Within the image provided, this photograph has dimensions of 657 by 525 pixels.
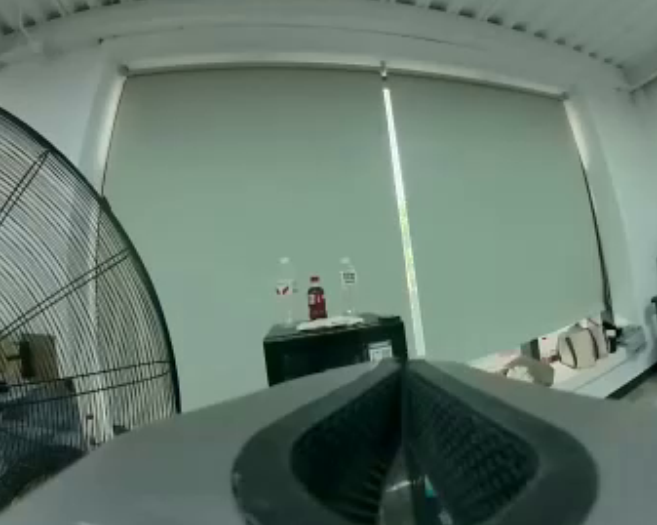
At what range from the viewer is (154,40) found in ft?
4.817

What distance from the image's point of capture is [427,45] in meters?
1.614

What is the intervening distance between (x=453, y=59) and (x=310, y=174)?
136.1 cm

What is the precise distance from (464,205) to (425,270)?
503 millimetres

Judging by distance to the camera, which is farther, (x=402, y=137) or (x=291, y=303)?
(x=402, y=137)

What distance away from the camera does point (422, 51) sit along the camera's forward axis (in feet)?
5.384

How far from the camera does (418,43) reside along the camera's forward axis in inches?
63.17

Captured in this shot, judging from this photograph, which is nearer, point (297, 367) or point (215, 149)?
point (297, 367)

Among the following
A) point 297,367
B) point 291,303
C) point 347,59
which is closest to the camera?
point 297,367

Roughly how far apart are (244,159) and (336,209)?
595 mm

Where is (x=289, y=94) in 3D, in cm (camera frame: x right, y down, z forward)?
(-27.7, -102.3, 167.2)

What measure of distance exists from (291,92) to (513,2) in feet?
5.673

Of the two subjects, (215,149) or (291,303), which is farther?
(215,149)

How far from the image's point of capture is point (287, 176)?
5.346 ft

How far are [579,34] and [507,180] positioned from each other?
1591mm

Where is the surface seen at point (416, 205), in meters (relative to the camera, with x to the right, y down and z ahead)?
(0.515, -0.332, 1.673)

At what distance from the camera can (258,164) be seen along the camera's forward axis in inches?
63.87

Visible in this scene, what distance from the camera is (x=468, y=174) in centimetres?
172.1

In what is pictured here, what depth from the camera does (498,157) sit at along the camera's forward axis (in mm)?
1752

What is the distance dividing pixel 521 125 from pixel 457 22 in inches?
37.17

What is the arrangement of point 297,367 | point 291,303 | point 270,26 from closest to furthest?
1. point 297,367
2. point 291,303
3. point 270,26

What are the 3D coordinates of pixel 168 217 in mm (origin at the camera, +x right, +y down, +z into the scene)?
(-876, -221, 1563)

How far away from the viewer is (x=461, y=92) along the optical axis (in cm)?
177.7
